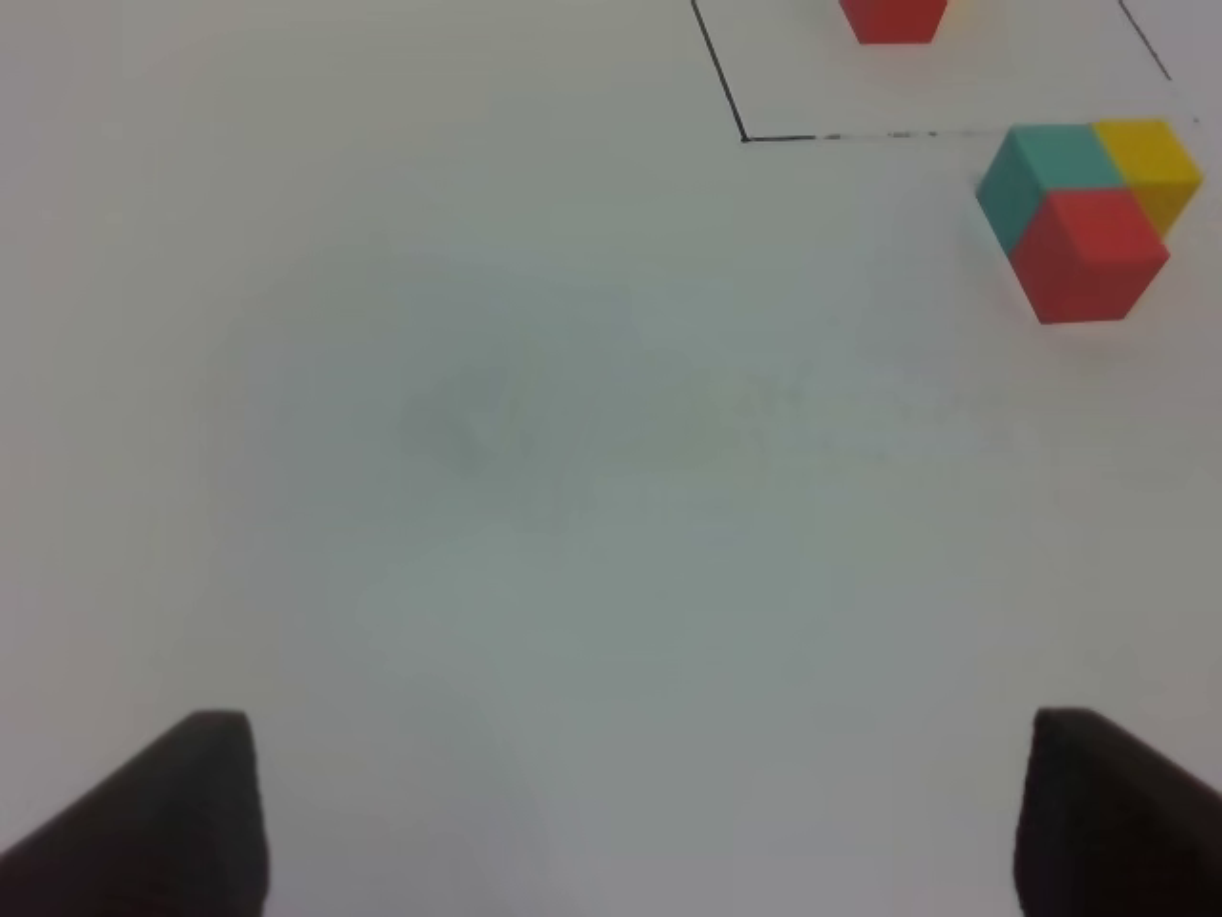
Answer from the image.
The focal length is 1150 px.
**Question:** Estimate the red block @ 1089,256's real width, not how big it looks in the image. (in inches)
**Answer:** It's about 2.3 in across.

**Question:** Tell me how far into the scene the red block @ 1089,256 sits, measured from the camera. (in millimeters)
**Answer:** Looks like 423 mm.

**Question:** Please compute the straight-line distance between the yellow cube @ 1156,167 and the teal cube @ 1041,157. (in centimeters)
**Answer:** About 4.4 cm, straight-line.

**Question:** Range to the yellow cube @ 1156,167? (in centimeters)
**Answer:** Maybe 45.0 cm.

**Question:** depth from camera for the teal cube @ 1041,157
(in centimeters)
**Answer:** Estimated at 45.0 cm.

